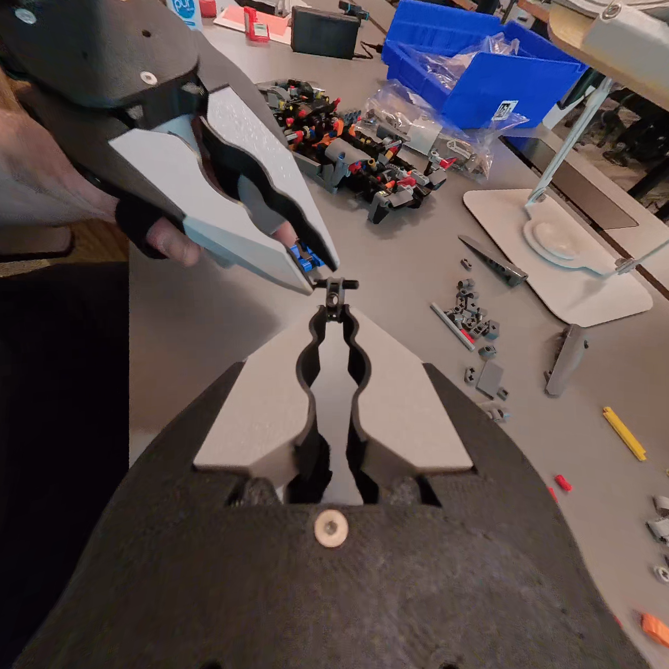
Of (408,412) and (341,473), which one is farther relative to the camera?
(341,473)

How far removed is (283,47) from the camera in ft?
1.785

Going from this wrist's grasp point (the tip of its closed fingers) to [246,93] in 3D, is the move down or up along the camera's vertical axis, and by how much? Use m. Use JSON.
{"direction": "up", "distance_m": 0.109}

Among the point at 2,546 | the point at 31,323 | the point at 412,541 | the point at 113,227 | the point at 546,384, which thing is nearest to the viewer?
the point at 412,541

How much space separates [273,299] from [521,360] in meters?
0.231

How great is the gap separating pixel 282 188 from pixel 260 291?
114 millimetres

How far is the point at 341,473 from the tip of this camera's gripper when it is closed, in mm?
109

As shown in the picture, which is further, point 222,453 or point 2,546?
point 2,546

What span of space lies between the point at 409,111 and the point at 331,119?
169 mm

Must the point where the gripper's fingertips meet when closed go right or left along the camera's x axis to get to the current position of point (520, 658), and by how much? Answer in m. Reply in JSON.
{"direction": "right", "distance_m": 0.024}

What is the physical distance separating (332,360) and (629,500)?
0.798ft

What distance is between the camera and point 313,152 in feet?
1.140

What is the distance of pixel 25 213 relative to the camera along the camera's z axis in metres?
0.204

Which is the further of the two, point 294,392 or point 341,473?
point 341,473

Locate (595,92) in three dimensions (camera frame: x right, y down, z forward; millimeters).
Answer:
(247, -230, 266)

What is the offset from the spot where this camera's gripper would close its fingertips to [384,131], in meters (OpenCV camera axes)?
(0.061, -0.235, 0.194)

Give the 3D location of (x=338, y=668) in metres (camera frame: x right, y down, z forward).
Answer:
(0.000, 0.043, 0.036)

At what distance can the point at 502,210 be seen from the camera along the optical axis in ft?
1.246

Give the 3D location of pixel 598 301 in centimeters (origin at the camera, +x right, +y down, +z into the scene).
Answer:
(29.9, -3.7, 31.8)

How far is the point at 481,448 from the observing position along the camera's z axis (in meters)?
0.068

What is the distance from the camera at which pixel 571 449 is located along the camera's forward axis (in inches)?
8.69

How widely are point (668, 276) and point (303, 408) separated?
562 mm

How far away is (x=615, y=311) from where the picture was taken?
0.315m

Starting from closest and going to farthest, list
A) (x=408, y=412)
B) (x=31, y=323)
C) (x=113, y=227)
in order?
1. (x=408, y=412)
2. (x=31, y=323)
3. (x=113, y=227)

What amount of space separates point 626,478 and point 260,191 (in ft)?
1.089

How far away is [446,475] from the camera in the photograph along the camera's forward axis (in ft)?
0.204

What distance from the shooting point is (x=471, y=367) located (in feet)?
0.781
